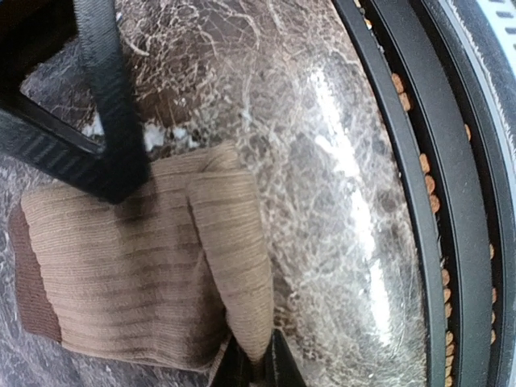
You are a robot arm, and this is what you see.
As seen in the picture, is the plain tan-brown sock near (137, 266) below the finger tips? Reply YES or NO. NO
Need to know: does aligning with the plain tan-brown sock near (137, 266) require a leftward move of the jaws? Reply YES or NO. YES
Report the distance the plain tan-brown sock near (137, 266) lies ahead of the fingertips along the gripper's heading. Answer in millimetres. 17
